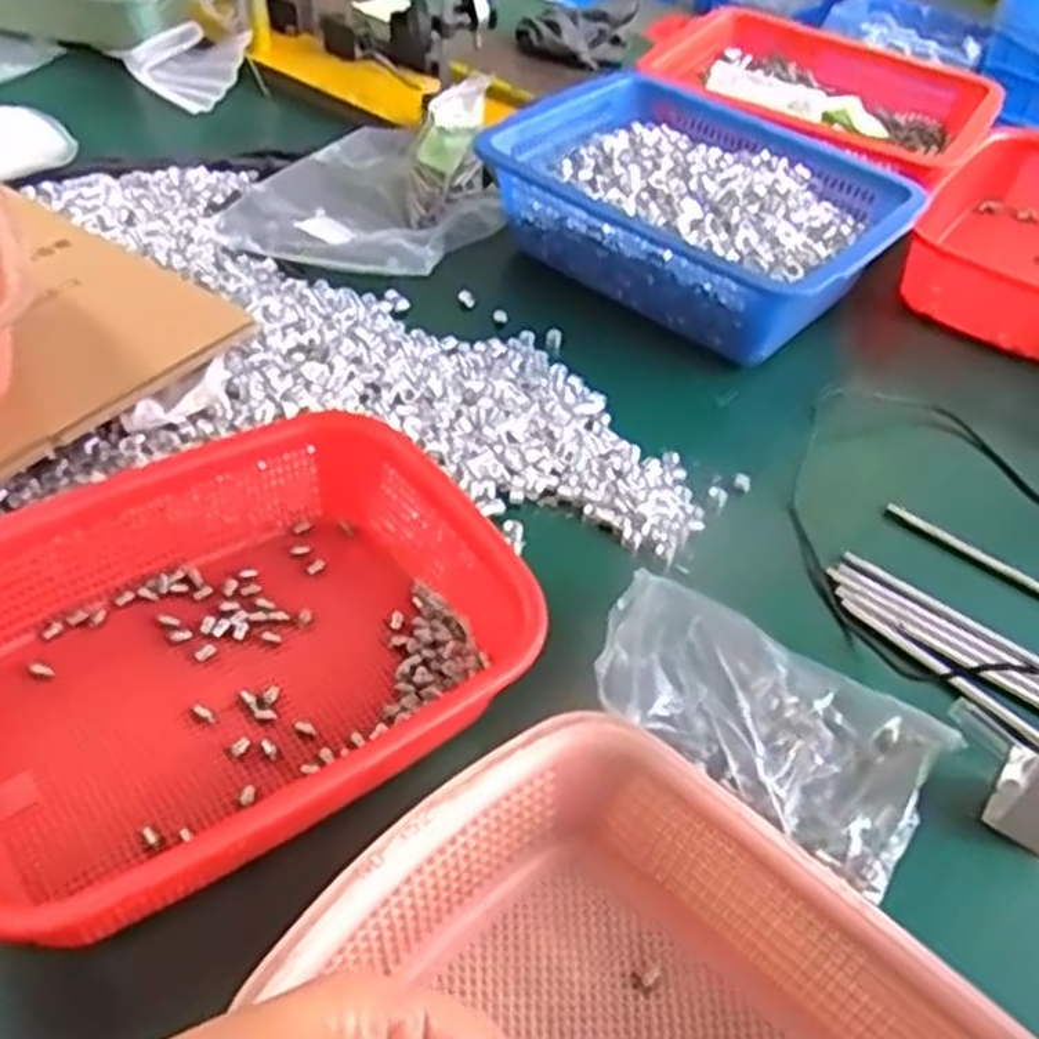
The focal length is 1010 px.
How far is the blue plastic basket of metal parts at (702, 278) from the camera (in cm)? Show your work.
Edges: (481, 134), (847, 290)
Real size ~ 33.6 cm
Size in pixels = sqrt((847 - 481)**2 + (290 - 134)**2) = 398 px
Depth = focal length * real size / size in pixels = 1010 * 33.6 / 398 = 85.3 cm
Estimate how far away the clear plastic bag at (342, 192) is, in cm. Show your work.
Edges: (233, 201), (505, 224)
Real size ~ 23.0 cm
Size in pixels = sqrt((505 - 233)**2 + (224 - 201)**2) = 273 px
Depth = focal length * real size / size in pixels = 1010 * 23.0 / 273 = 85.1 cm
